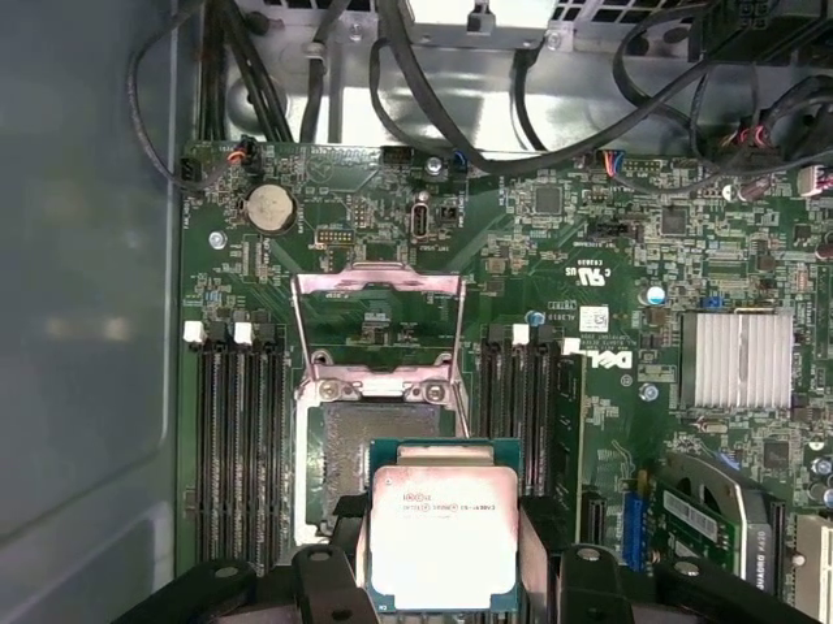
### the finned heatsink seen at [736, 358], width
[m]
0.047 m

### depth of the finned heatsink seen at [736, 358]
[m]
0.227 m

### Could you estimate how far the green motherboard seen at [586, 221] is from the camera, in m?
0.234 m

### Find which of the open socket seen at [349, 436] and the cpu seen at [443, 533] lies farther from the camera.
the open socket

